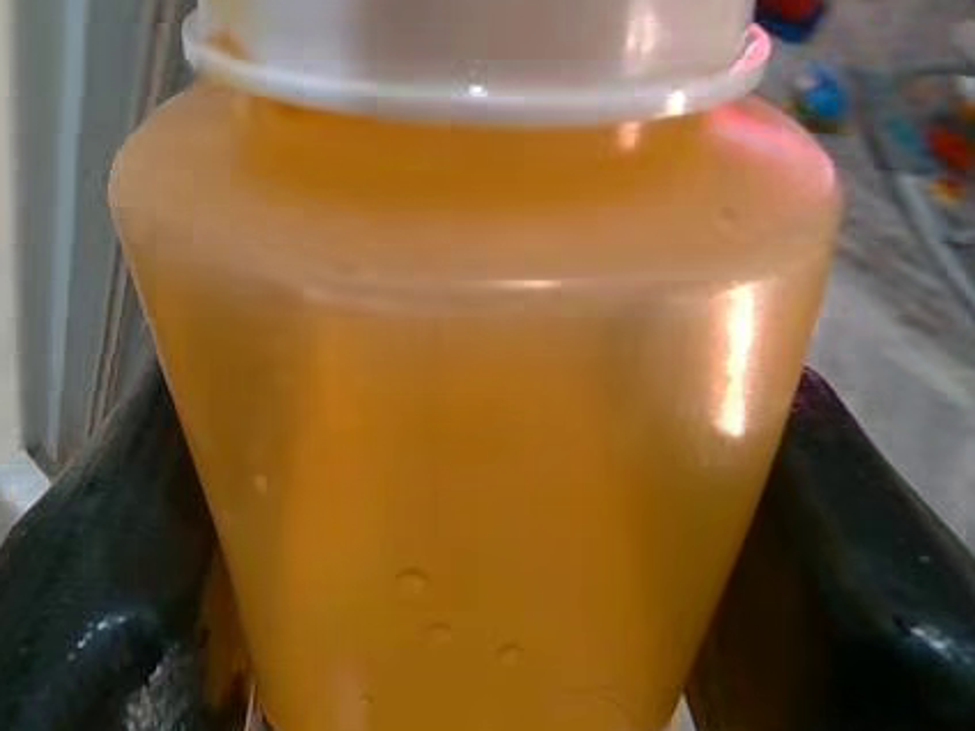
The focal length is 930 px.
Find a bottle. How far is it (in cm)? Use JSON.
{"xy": [447, 545], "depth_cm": 6.0}
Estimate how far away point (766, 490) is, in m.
0.063
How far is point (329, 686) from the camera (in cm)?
6.6
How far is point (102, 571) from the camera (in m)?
0.058
